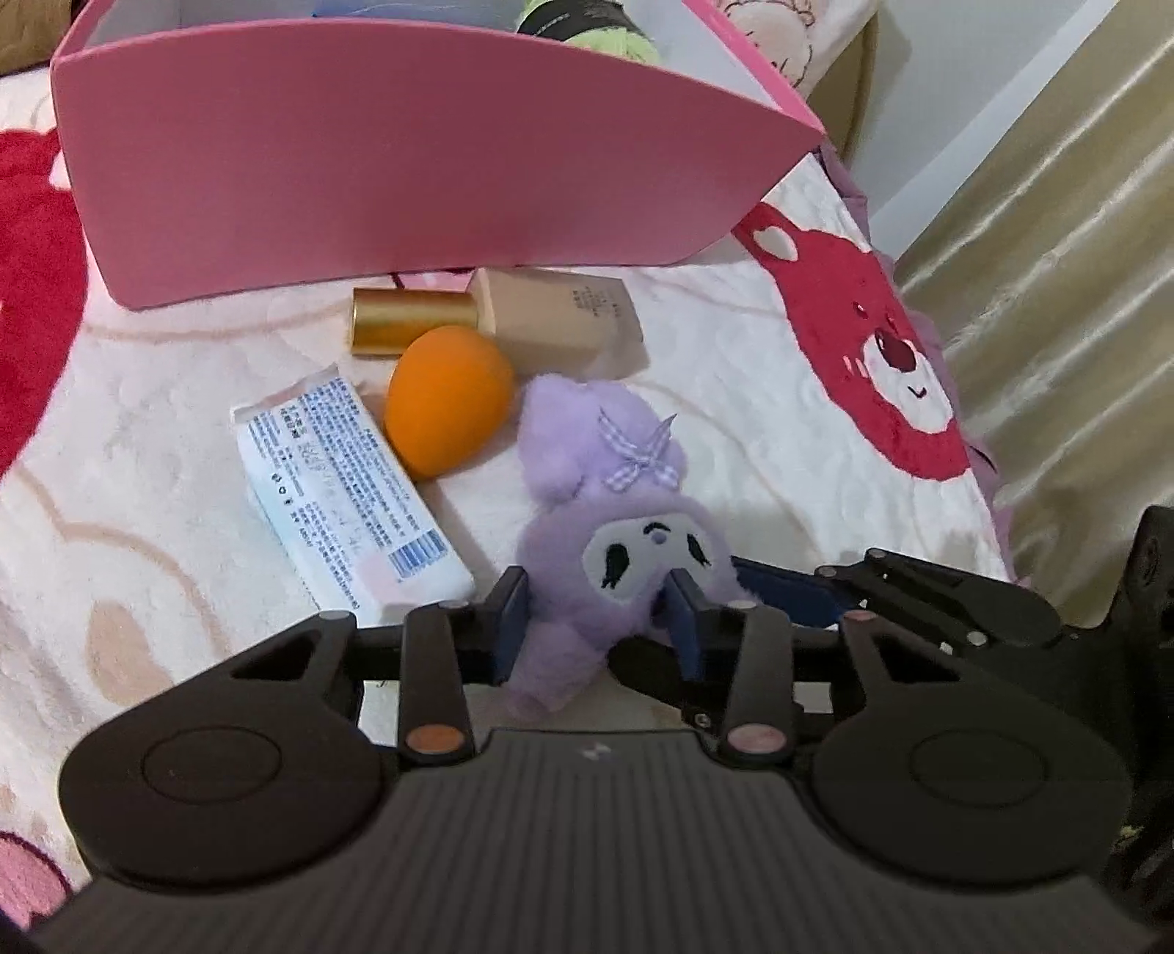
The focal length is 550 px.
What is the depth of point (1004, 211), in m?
0.486
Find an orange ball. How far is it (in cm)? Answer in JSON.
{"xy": [450, 392], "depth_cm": 16.0}
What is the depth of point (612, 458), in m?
0.168
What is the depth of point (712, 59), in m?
0.236
